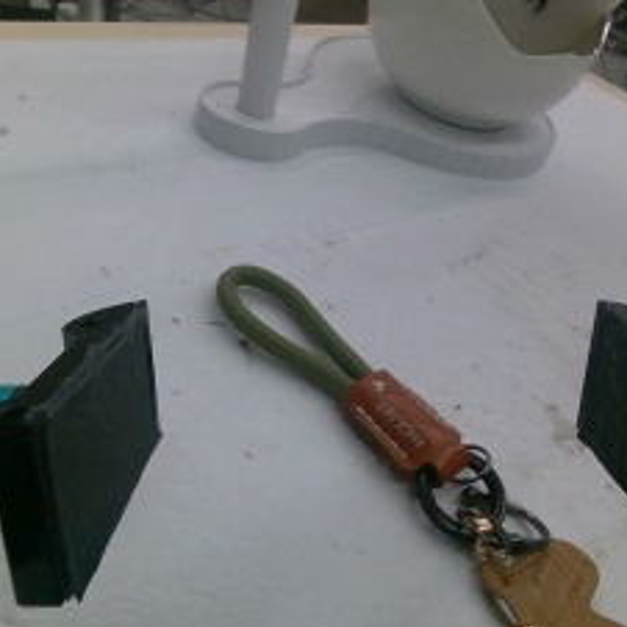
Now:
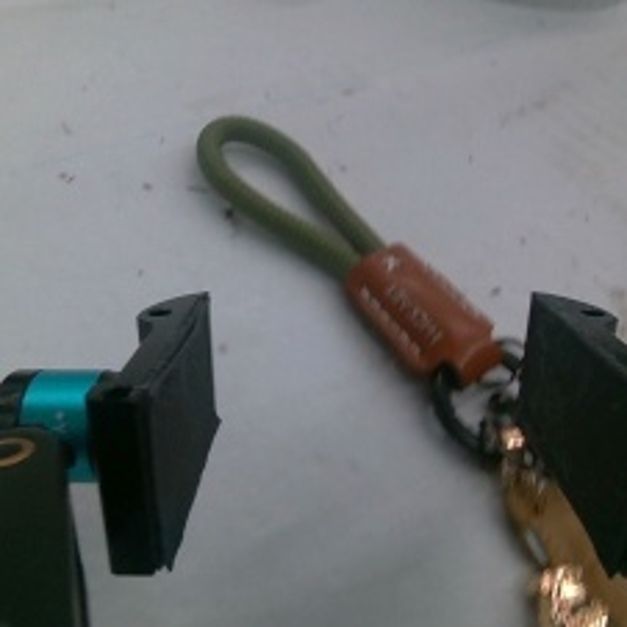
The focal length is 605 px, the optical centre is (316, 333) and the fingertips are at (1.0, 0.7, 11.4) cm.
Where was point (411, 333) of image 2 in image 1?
[399, 441]
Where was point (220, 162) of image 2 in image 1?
[237, 301]
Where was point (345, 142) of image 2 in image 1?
[330, 286]
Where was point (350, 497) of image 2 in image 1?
[359, 576]
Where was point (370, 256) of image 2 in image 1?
[362, 380]
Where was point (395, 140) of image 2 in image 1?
[370, 283]
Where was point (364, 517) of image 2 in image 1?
[372, 591]
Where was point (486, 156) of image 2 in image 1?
[441, 297]
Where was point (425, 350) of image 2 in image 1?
[411, 455]
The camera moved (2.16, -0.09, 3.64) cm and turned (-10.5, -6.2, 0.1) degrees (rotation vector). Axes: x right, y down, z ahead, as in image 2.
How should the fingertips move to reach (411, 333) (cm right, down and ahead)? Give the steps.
Match in image 1: (399, 441)
Lens distortion: small
Without the rotation = (399, 441) rotated by (10.5, 6.2, -0.1) degrees = (465, 330)
Disparity in x = 465 - 411 = 54 px
Pixels from centre = 465 - 316 = 149 px
Depth = (focal length * move right - pixels from centre * move ahead) / disparity = (605 * 2.16 - 149 * 3.64) / 54 = (1306.8 - 542.36) / 54 = 764.44 / 54 = 14.2 cm
Right of the camera = (x - centre x) * depth / focal length = (411 - 316) * 14.2 / 605 = 2.2 cm
Down from the camera = (y - centre y) * depth / focal length = (333 - 333) * 14.2 / 605 = 0.0 cm
Offset = (right, down, depth) - fingertips = (2.2, 0.0, 14.2) - (1.0, 0.7, 11.4) = (1.2, -0.7, 2.8) cm
Between the fingers? no
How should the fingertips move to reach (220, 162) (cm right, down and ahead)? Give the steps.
Match in image 1: (237, 301)
Lens distortion: small
Without the rotation = (237, 301) rotated by (10.5, 6.2, -0.1) degrees = (302, 188)
Disparity in x = 302 - 220 = 82 px
Pixels from centre = 302 - 316 = -14 px
Depth = (focal length * move right - pixels from centre * move ahead) / disparity = (605 * 2.16 - (-14) * 3.64) / 82 = (1306.8 - (-50.96)) / 82 = 1357.76 / 82 = 16.6 cm
Right of the camera = (x - centre x) * depth / focal length = (220 - 316) * 16.6 / 605 = -2.6 cm
Down from the camera = (y - centre y) * depth / focal length = (162 - 333) * 16.6 / 605 = -4.7 cm
Offset = (right, down, depth) - fingertips = (-2.6, -4.7, 16.6) - (1.0, 0.7, 11.4) = (-3.6, -5.4, 5.2) cm
Between the fingers? no
